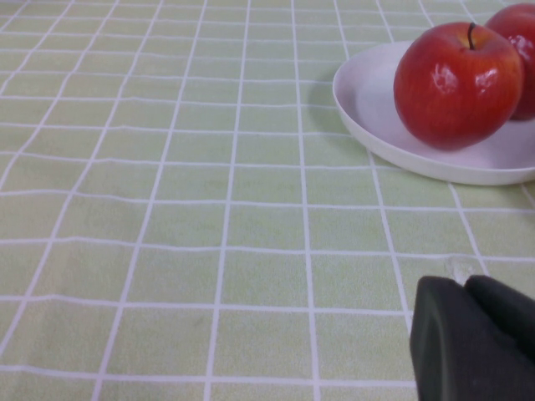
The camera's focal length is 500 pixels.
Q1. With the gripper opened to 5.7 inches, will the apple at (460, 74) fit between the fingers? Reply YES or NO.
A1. YES

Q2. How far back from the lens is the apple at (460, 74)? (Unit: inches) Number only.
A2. 12

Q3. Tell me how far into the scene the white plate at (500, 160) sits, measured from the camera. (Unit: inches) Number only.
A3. 14

